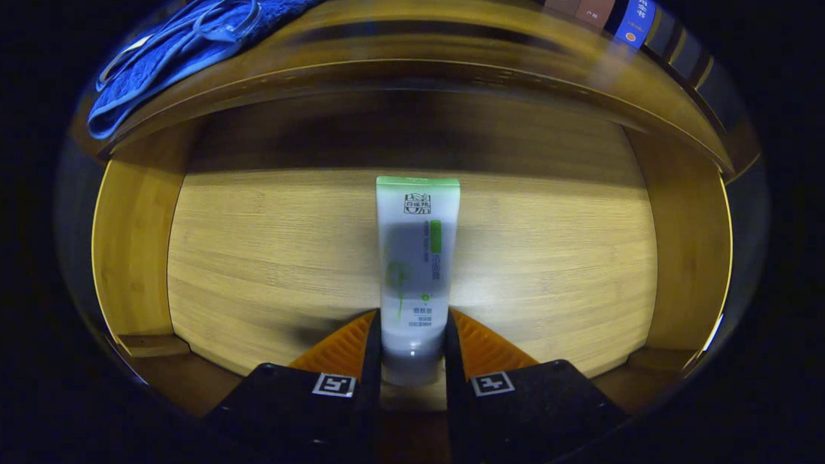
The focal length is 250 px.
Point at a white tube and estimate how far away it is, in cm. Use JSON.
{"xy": [418, 258], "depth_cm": 11.1}
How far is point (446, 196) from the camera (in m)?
0.11
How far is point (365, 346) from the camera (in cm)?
9.9
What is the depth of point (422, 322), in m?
0.11
